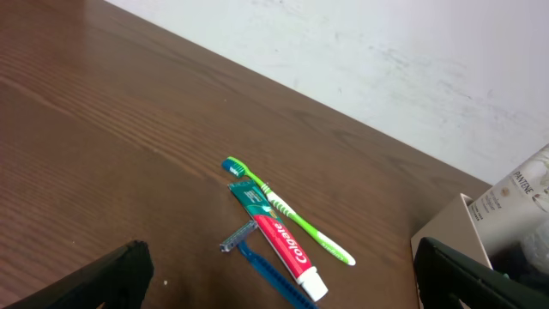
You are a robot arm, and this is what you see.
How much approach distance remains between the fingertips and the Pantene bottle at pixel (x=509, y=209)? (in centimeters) Approx. 13.4cm.
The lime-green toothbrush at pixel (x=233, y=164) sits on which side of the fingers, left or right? Left for the lime-green toothbrush at pixel (x=233, y=164).
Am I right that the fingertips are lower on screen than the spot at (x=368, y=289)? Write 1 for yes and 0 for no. 0.
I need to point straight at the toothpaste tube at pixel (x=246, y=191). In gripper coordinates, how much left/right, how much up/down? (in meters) Shift 0.033m left and 0.099m down.
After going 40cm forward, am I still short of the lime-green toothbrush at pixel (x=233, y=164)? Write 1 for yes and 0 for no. 0
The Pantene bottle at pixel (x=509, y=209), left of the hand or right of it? Right, as far as I can tell.
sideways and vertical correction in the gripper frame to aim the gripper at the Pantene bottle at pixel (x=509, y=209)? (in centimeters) Move 21.4cm right and 8.3cm down.
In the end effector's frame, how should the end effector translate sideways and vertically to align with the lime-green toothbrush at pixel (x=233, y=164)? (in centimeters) Go 5.1cm left and 8.6cm down.
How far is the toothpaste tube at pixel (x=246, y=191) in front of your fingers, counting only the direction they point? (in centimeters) 18.6cm from the fingertips.
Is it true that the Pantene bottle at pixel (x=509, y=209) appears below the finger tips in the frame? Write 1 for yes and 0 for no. 0.
